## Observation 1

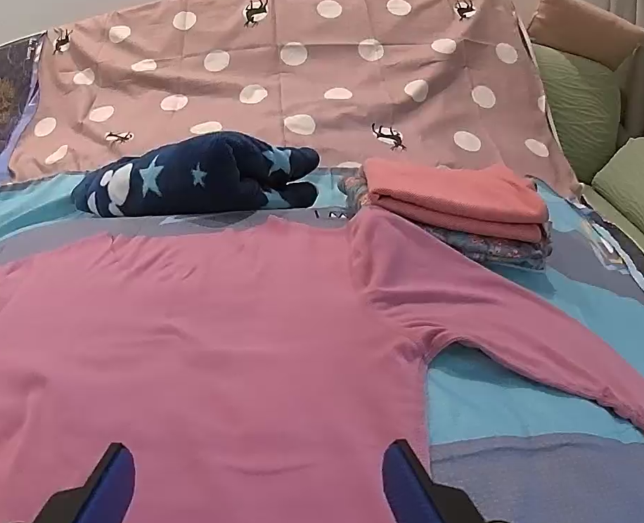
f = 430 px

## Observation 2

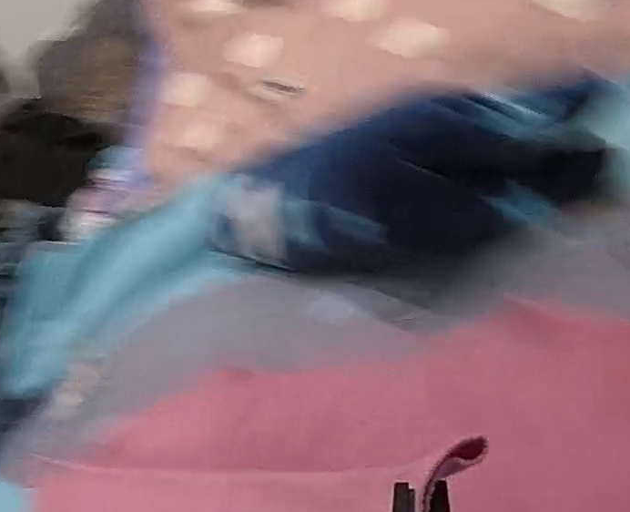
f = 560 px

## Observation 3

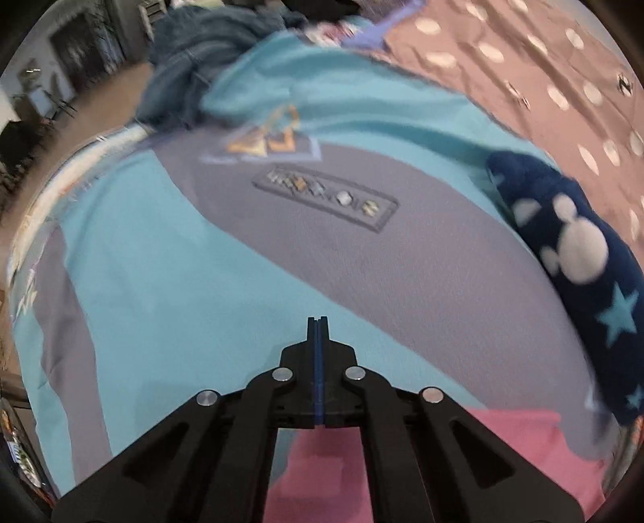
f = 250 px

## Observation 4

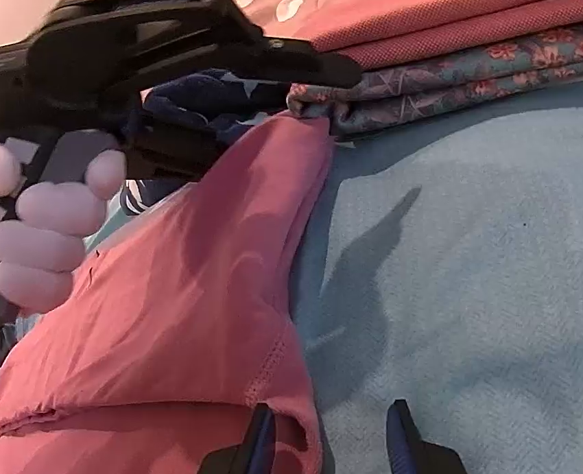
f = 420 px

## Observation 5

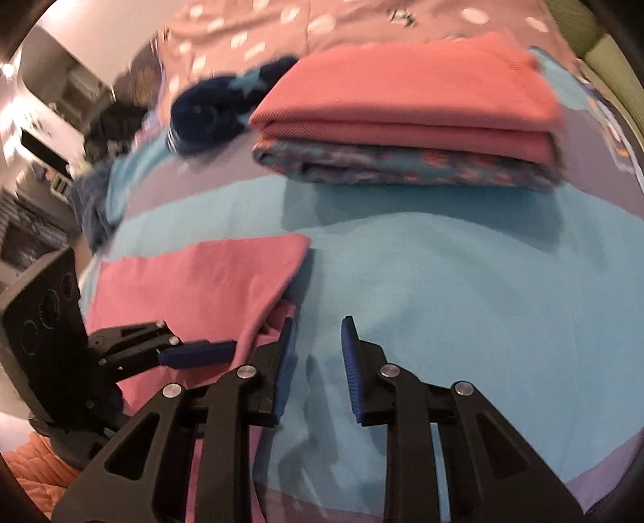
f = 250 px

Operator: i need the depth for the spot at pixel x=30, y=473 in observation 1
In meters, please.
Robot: 0.192m, roughly.
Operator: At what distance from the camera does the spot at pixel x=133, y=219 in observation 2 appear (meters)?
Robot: Close to 0.790m.
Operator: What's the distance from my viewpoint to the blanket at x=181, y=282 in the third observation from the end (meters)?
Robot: It's about 0.238m away.
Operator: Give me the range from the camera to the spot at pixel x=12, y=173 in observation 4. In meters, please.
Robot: Approximately 0.146m.
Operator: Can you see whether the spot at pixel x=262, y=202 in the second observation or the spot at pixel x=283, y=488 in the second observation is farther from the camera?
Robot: It would be the spot at pixel x=262, y=202 in the second observation.
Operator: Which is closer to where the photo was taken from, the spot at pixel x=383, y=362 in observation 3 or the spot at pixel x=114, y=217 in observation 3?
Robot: Should be the spot at pixel x=383, y=362 in observation 3.
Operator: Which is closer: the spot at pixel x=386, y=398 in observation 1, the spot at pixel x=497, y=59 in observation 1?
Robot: The spot at pixel x=386, y=398 in observation 1 is the nearer one.
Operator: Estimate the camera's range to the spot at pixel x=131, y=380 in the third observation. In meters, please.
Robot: I'd estimate 0.168m.
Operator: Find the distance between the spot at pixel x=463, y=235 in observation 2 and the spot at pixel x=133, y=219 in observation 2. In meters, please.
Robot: roughly 0.606m
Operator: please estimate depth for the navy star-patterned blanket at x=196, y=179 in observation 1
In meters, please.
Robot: Somewhere near 0.492m.
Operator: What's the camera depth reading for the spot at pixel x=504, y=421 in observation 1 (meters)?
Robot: 0.262m, roughly.
